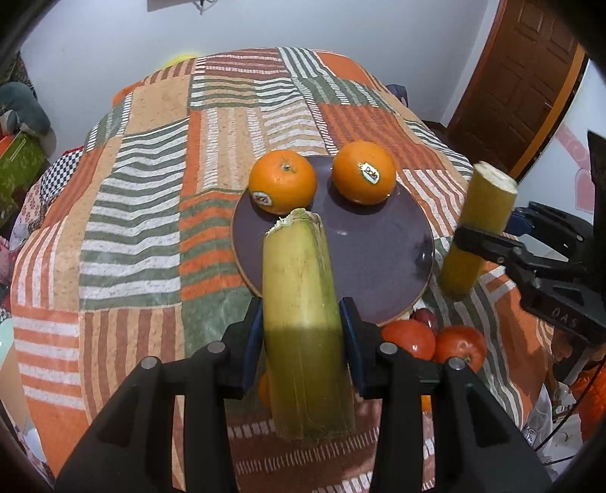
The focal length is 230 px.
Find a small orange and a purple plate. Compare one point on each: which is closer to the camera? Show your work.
Small orange: pixel (283, 184), depth ≈ 19.2 cm
Purple plate: pixel (381, 247), depth ≈ 21.8 cm
Comparison: 19.2 < 21.8
Answer: small orange
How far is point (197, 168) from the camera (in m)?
0.261
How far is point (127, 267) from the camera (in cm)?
18.2
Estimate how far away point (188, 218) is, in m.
0.216
